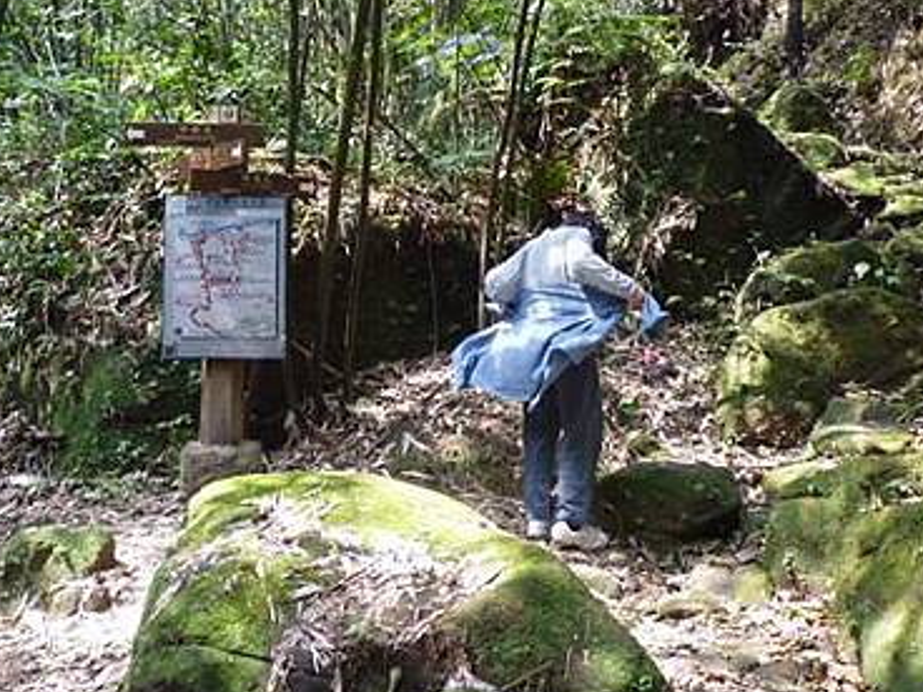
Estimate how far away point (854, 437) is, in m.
3.971
